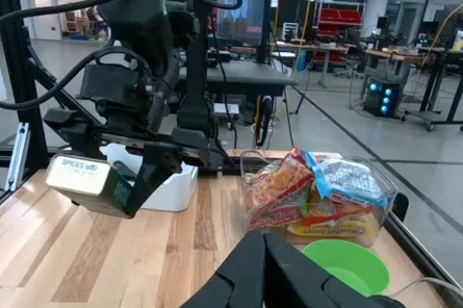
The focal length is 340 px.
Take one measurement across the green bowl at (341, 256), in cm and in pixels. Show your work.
Physical size ≈ 10.9 cm
Opposite edges: (318, 241), (386, 286)
Apparent size = √((386 − 318)² + (286 − 241)²) = 82 px
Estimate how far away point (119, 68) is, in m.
0.316
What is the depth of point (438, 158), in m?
3.524
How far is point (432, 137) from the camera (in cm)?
414.7
